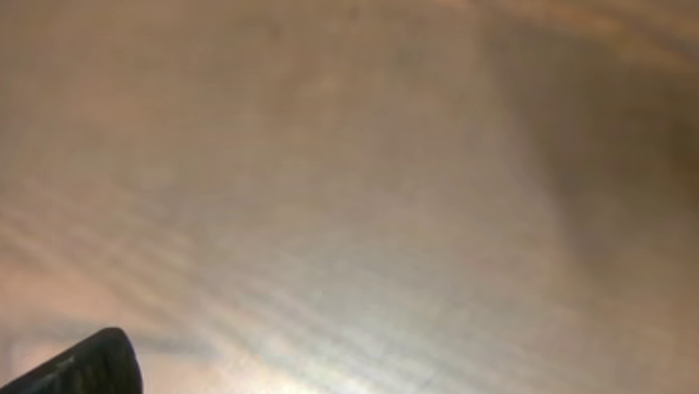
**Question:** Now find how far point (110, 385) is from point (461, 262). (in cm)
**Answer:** 18.0

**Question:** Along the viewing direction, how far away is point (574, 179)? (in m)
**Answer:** 0.244

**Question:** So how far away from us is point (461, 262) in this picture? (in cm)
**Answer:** 25.4

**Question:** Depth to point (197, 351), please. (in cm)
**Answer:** 28.3

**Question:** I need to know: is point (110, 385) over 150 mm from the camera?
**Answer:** No.

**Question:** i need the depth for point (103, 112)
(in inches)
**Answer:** 12.4

